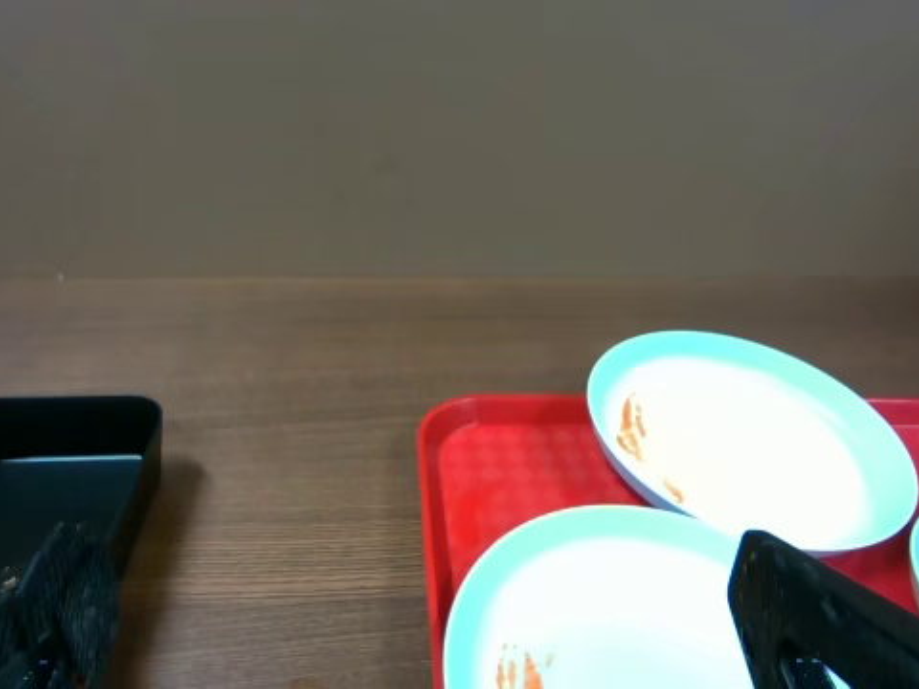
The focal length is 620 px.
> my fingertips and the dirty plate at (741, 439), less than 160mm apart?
No.
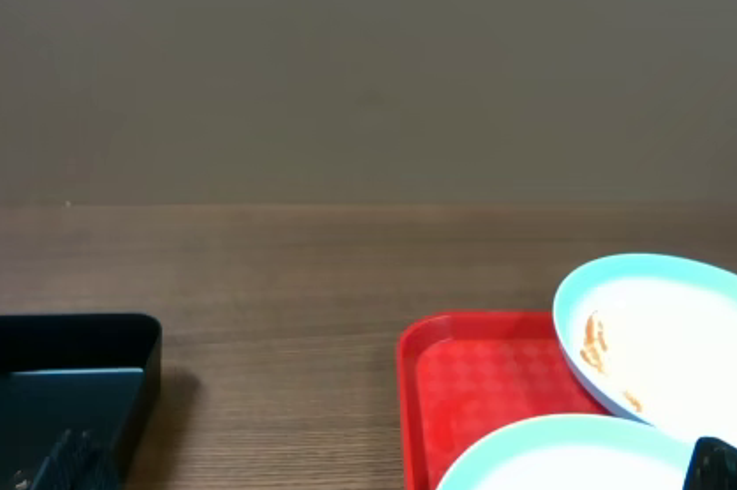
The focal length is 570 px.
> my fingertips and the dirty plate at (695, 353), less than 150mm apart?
No.
